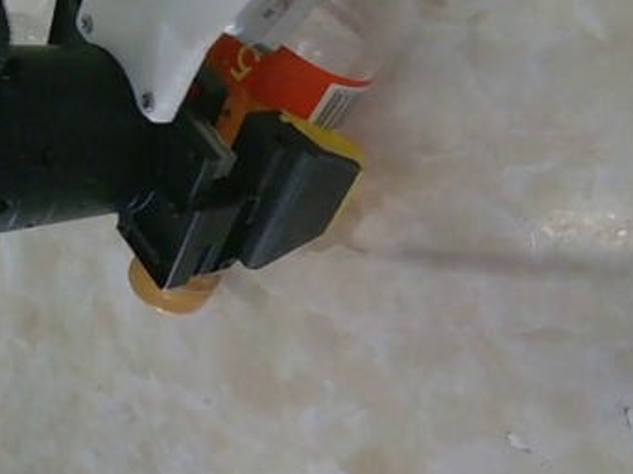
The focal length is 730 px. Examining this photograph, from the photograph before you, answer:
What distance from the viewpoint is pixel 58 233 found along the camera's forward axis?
1.558 feet

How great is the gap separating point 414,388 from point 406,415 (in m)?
0.014

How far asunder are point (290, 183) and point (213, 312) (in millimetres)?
152

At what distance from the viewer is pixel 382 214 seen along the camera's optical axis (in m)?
0.322

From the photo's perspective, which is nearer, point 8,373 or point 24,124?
point 24,124

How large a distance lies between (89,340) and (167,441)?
84 mm

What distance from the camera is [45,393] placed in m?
0.494

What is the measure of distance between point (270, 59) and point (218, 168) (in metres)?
0.057

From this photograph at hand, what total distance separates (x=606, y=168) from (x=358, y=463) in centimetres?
17.7

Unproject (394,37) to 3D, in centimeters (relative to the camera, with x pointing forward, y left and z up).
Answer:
(31.4, -3.4, 8.5)

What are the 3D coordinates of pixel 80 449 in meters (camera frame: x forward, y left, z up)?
(0.474, 0.146, -0.134)

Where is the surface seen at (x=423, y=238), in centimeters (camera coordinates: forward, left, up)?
(30.9, -4.6, -0.1)

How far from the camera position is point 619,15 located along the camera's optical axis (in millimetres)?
253

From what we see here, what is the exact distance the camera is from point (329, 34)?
29.3 cm

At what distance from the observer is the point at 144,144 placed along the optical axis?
246 millimetres

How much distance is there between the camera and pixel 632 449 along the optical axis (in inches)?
10.05

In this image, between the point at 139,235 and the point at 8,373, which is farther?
the point at 8,373

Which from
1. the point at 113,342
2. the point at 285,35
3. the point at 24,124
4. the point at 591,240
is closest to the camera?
the point at 24,124

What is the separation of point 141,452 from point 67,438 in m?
0.071

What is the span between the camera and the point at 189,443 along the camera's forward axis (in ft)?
1.344

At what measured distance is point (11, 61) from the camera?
0.223m

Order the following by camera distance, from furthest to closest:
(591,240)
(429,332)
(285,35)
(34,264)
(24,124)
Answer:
1. (34,264)
2. (429,332)
3. (591,240)
4. (285,35)
5. (24,124)

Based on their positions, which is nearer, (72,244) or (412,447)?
(412,447)
